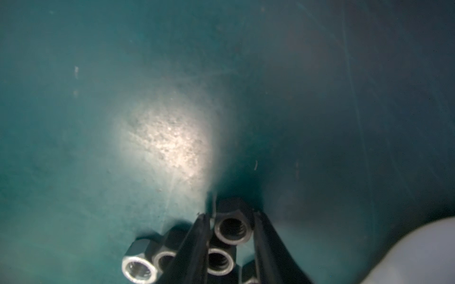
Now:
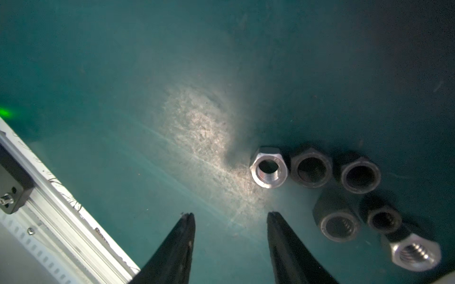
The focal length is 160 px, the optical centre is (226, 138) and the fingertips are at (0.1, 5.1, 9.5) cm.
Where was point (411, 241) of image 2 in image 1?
out of view
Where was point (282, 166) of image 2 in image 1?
[149, 267]
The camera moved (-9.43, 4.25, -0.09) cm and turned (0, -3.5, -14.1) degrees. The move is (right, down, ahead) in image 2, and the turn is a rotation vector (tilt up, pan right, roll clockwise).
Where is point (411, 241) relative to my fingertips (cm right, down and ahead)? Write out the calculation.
Match in image 1: out of view, so can't triangulate
Estimated depth ~ 9.8 cm
Right of the camera ~ 11.4 cm
Down from the camera ~ 5.9 cm
From the fingertips = (right, down, depth) - fingertips = (11.4, 5.9, 9.8) - (0.1, 5.1, 9.5) = (11.3, 0.8, 0.3) cm
Between the fingers? no
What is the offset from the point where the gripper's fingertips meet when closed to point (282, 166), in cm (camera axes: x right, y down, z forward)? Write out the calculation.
Match in image 1: (149, 267)
Lens distortion: small
Corrected for the turn = (149, 267) rotated by (0, 3.5, 14.1) degrees = (133, 242)
Disparity in x = 133 - 282 = -149 px
Pixels from centre = 133 - 226 = -93 px
Depth = (focal length * move right - pixels from centre * move ahead) / disparity = (160 * (-9.43) - (-93) * (-0.09)) / (-149) = (-1508.8 - 8.37) / (-149) = -1517.17 / (-149) = 10.2 cm
Right of the camera ~ 3.6 cm
Down from the camera ~ 1.6 cm
From the fingertips = (right, down, depth) - fingertips = (3.6, 1.6, 10.2) - (0.1, 5.1, 9.5) = (3.5, -3.5, 0.7) cm
Between the fingers? no
